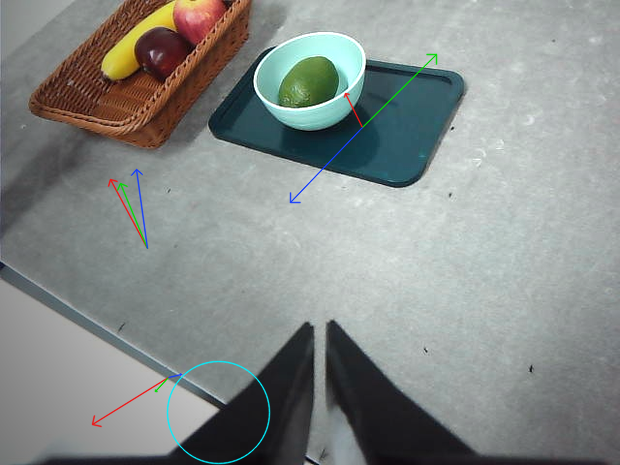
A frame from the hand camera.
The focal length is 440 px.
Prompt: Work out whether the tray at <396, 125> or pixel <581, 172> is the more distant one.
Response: the tray at <396, 125>

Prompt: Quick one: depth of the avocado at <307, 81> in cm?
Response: 44.5 centimetres

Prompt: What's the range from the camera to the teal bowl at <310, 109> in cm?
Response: 42.3 centimetres

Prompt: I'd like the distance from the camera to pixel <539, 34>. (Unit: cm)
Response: 50.0 centimetres

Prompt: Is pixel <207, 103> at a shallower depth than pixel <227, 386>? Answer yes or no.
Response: no

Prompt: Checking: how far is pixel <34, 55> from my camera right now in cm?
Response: 71.5 centimetres

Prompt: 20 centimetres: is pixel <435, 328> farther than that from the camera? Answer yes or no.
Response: yes

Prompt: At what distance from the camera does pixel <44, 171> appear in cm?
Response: 55.0 centimetres

